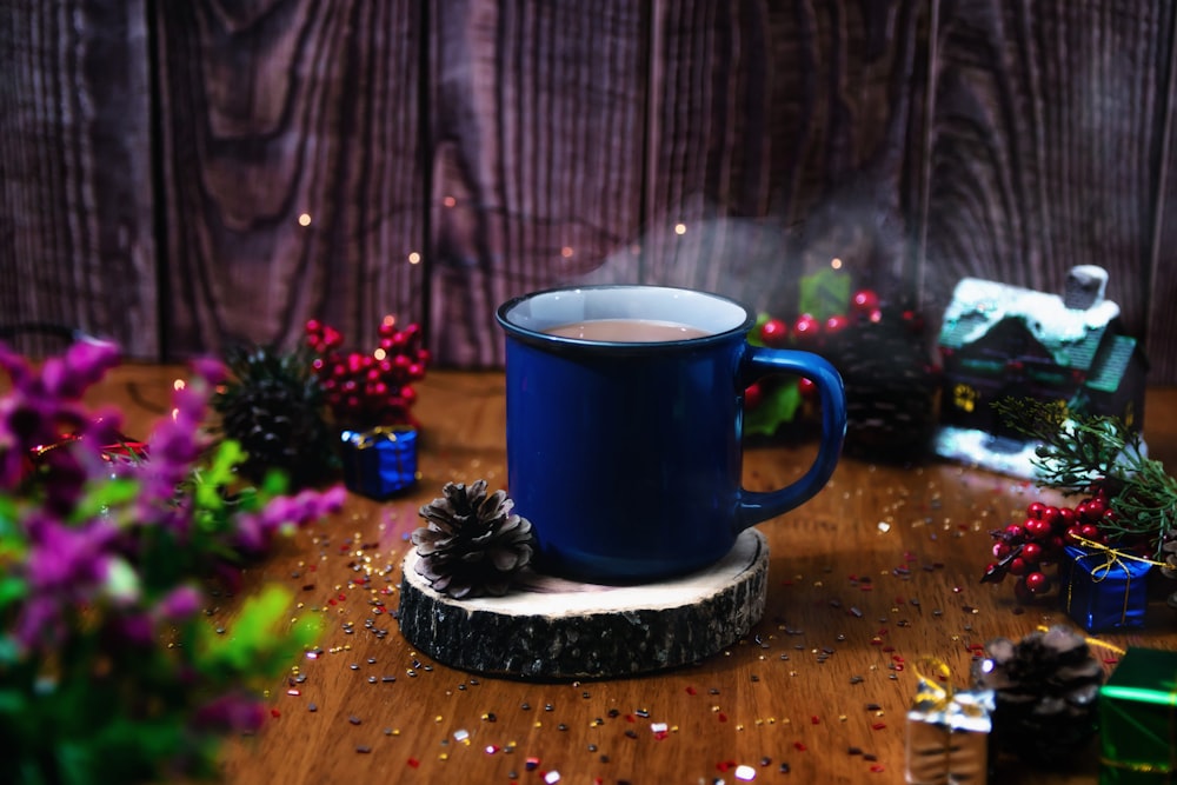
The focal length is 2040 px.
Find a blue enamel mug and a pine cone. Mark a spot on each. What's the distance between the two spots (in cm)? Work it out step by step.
Blue enamel mug: at (642, 428), depth ≈ 64.3 cm
Pine cone: at (886, 386), depth ≈ 81.2 cm
Gap across the image ≈ 10.3 cm
Depth gap = 81.2 - 64.3 = 16.9 cm
Distance = √(gap across the image² + depth gap²) = √(10.3² + 16.9²) = 19.8 cm
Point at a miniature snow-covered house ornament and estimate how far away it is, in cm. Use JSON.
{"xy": [1032, 364], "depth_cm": 78.5}
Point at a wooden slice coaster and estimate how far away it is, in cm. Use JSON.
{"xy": [590, 620], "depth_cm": 63.8}
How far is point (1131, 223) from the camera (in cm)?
89.8
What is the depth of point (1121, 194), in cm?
89.4
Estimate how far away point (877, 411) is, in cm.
81.6
